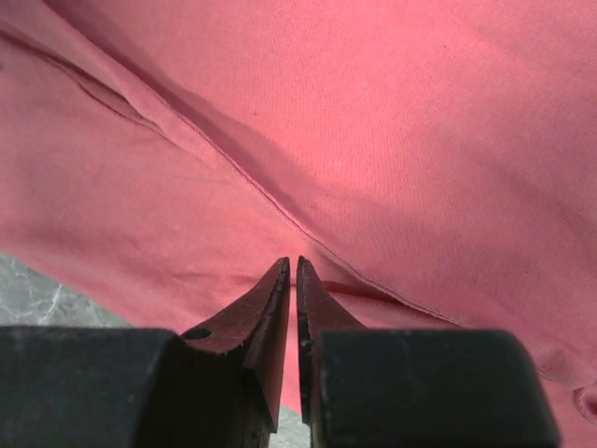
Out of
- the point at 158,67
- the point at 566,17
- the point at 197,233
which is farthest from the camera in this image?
the point at 197,233

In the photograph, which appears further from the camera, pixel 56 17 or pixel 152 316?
pixel 152 316

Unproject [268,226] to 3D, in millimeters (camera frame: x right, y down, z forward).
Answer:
(-19, 2, 180)

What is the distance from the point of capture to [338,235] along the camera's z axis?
0.547 feet

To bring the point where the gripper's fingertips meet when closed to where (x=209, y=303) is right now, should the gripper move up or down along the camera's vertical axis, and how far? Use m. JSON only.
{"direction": "down", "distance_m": 0.026}

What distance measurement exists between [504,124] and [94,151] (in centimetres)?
19.4

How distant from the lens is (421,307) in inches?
6.26

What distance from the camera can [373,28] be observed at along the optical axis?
140 millimetres

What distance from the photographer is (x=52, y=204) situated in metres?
0.208

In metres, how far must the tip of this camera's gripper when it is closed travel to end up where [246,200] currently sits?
0.048

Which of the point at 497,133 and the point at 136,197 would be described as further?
the point at 136,197

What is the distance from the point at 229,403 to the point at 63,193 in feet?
0.649

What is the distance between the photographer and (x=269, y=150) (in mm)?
167

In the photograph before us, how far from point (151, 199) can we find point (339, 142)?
105 millimetres

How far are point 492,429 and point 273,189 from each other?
0.151 m

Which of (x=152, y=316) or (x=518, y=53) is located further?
(x=152, y=316)

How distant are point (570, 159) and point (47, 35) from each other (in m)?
0.235

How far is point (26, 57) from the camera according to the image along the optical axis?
0.600ft

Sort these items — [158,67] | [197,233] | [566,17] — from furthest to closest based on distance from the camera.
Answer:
[197,233]
[158,67]
[566,17]

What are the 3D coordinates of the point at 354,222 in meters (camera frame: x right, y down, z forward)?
(0.021, 0.000, 0.164)

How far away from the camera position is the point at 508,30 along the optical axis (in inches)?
5.02

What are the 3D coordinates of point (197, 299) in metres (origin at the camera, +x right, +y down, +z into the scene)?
(-0.059, 0.042, 0.200)

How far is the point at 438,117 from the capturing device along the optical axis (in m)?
0.142

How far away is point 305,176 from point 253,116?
0.118ft

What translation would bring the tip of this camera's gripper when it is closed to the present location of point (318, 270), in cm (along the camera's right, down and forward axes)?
(1.1, 0.4, 2.5)

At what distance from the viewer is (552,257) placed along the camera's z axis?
0.144 m

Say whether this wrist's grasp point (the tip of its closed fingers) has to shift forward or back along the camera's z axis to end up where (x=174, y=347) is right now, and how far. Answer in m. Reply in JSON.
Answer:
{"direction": "back", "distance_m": 0.113}
